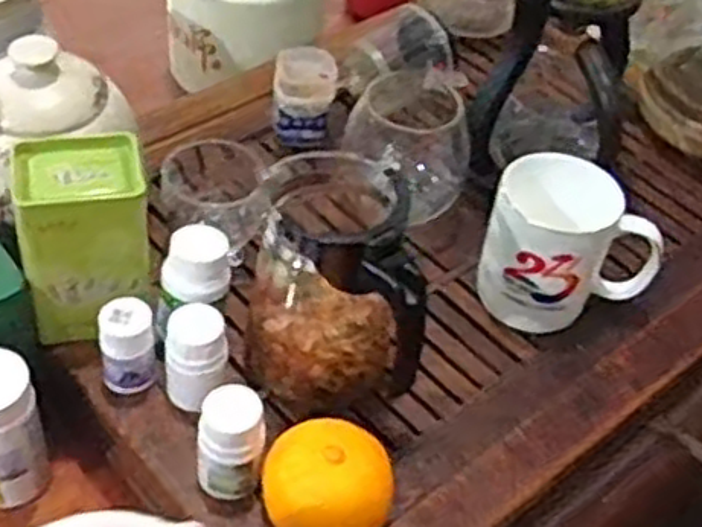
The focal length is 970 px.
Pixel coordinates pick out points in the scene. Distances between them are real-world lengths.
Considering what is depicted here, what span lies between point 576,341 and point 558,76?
0.276m

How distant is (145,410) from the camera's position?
0.596 metres

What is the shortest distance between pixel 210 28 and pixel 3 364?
0.406m

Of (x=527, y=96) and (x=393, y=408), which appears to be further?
(x=527, y=96)

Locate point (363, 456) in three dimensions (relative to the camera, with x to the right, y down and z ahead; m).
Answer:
(0.007, 0.105, 0.525)

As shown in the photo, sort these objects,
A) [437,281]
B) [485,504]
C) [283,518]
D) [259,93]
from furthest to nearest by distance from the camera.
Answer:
1. [259,93]
2. [437,281]
3. [485,504]
4. [283,518]

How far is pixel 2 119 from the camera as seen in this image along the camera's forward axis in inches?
24.07

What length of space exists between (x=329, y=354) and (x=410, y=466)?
8.5 cm

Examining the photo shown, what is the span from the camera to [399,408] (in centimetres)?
61.9

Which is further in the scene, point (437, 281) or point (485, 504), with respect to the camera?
point (437, 281)

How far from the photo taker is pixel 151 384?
605mm

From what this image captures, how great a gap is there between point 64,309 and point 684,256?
468 millimetres

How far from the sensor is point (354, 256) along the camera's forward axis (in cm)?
52.9

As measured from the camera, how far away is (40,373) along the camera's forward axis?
0.654m

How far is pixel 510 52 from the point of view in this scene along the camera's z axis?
680mm

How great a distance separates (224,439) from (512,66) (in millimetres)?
339

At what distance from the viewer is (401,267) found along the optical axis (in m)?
0.527

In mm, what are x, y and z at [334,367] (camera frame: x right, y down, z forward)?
(-10, 64, 596)

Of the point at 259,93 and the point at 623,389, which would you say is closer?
the point at 623,389

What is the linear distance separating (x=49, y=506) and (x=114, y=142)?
0.806 feet

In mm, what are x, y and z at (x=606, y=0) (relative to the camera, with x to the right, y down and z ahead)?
(174, -178, 661)

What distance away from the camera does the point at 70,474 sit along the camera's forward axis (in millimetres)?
646

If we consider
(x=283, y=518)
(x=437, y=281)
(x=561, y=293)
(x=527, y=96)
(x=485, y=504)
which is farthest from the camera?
(x=527, y=96)
